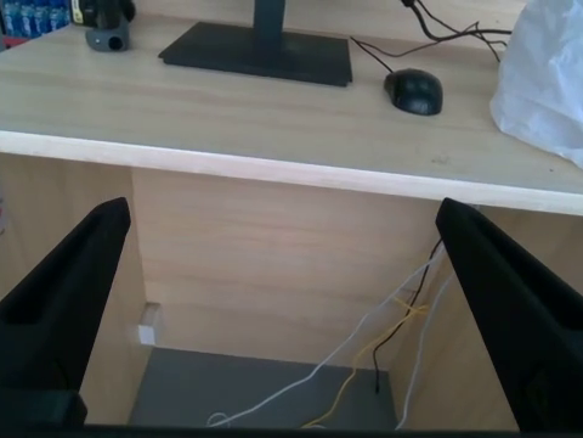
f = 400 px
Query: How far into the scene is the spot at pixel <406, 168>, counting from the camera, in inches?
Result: 11.9 in
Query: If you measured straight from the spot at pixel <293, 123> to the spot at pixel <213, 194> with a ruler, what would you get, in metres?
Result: 0.470 m
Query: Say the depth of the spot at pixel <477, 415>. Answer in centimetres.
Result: 75.7 cm
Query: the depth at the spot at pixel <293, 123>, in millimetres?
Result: 343 mm
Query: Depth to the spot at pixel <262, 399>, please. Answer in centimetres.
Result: 103.4 cm
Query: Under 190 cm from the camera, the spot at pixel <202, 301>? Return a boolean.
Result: True
